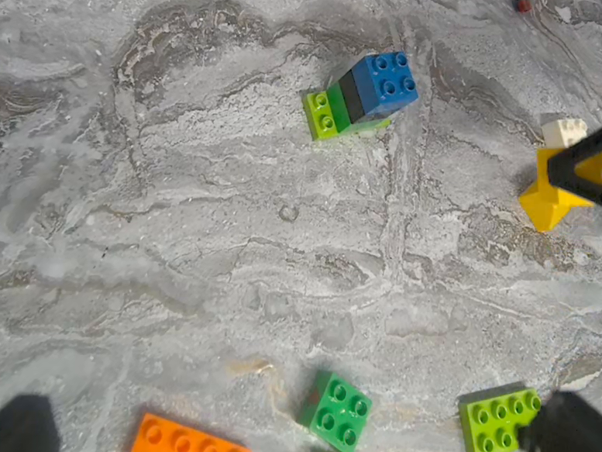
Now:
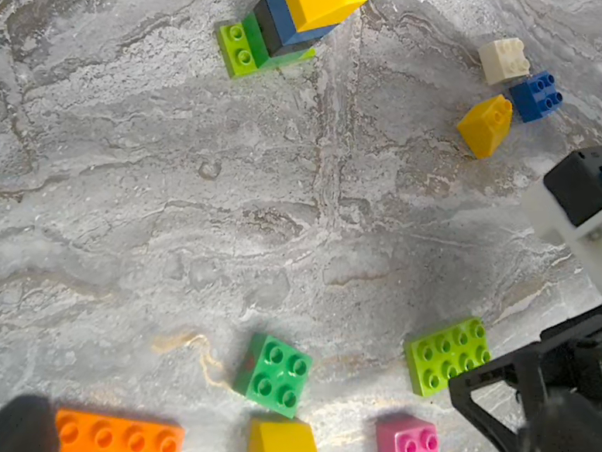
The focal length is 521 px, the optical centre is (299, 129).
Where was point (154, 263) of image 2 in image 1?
[235, 292]
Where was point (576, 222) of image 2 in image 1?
moved
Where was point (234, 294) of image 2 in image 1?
[303, 330]
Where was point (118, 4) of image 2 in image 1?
[222, 60]
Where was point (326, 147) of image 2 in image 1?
[394, 204]
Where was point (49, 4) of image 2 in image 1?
[167, 56]
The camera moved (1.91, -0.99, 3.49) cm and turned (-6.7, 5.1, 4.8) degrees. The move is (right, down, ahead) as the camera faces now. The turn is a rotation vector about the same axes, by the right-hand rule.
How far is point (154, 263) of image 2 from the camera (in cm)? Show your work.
Same point in image 1: (235, 292)
Lens distortion: small, but non-square pixels can throw off triangulation
Depth: about 29.0 cm
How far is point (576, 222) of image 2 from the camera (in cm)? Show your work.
Same point in image 1: it moved, so can't triangulate
Depth: about 28.7 cm
